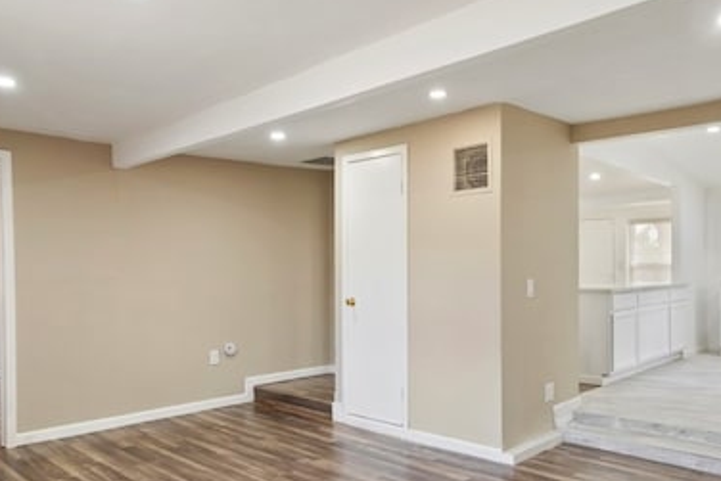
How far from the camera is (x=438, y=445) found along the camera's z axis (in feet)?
13.4

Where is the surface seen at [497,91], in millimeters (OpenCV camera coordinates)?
(851, -914, 3521)

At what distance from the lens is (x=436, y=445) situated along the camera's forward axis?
4.11 meters

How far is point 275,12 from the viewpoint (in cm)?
258

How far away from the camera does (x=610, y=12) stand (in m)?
1.97

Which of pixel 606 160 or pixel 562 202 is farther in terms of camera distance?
pixel 606 160

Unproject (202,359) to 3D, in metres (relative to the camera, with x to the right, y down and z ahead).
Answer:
(-1.48, 1.14, 5.67)

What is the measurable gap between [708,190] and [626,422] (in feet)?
16.7

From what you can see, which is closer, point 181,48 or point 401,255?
point 181,48

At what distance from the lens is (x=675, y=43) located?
104 inches

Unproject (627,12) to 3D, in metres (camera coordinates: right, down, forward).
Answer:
(0.93, -0.79, 1.95)

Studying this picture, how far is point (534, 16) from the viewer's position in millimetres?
2199

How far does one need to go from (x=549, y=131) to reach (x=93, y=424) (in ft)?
14.4

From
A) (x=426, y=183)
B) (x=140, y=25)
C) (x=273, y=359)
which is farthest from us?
(x=273, y=359)

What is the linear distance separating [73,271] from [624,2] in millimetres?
4625

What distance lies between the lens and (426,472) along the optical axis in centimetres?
366

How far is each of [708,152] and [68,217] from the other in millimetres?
6162

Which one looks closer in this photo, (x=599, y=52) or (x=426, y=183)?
(x=599, y=52)

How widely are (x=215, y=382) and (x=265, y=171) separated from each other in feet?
7.19

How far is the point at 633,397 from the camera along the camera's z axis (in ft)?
15.1

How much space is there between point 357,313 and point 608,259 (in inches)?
192

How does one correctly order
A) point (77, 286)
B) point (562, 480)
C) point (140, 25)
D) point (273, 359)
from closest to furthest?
point (140, 25)
point (562, 480)
point (77, 286)
point (273, 359)

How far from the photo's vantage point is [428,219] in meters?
4.25
